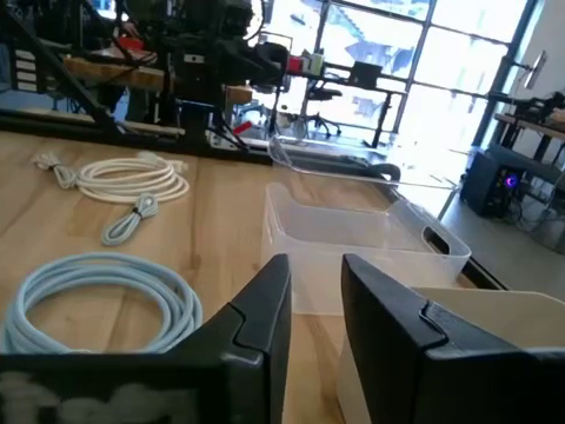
Please report the distance between the lens and the spot at pixel (118,45). Use meters. Number only.

1.79

distance from the spot at pixel (499,232) to the spot at pixel (118,45) in meters? Number only.

3.08

Which is farther away in this picture, the spot at pixel (417,229) or the spot at pixel (499,232)?

spot at pixel (499,232)

Depth of the spot at pixel (458,127) minus depth of the spot at pixel (68,211) in meters? Number only.

4.13

How far back from the lens is the spot at pixel (538,253) in meters? Number only.

2.88

